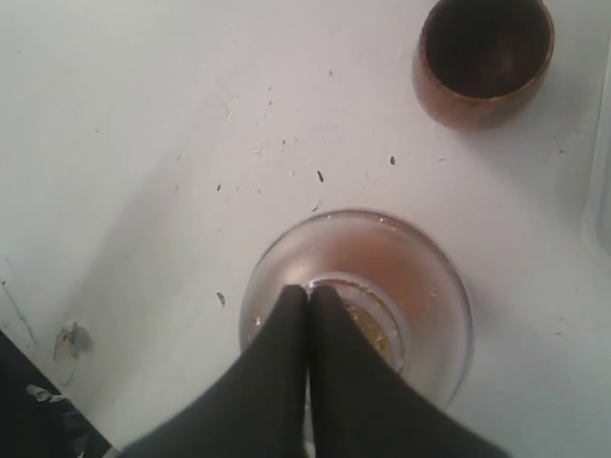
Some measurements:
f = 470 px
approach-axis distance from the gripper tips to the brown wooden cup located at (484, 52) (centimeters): 20
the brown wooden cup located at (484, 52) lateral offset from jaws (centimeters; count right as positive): +11
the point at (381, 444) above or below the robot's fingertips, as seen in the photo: below
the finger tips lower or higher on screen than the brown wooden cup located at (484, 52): lower
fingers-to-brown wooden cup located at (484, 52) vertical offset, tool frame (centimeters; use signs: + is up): +6
